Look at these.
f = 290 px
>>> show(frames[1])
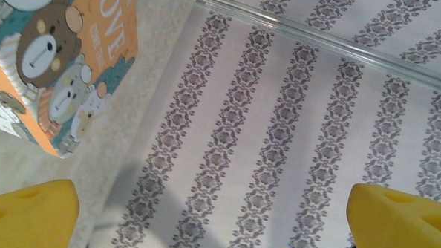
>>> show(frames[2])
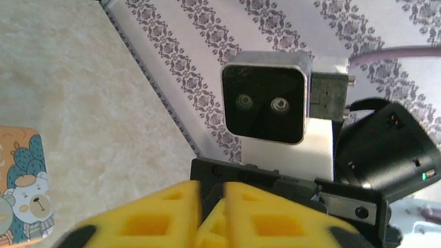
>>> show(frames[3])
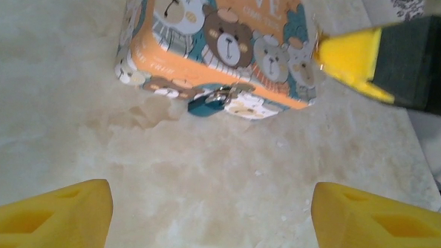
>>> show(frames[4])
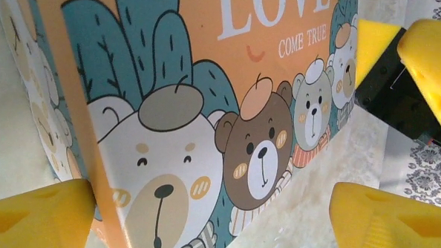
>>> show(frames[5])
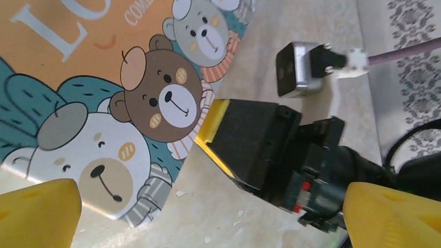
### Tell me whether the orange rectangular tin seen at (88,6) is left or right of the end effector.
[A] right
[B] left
B

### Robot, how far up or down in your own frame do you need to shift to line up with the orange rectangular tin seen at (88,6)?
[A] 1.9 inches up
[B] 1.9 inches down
A

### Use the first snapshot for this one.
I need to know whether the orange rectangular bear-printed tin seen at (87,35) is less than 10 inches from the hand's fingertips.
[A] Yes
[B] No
A

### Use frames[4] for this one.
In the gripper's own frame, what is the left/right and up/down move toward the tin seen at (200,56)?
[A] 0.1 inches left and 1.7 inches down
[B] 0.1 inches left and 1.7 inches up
B

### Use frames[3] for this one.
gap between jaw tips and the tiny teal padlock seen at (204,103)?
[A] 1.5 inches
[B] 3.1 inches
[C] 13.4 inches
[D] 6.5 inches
D

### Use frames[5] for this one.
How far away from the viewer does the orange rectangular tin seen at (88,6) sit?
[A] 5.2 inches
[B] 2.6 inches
A

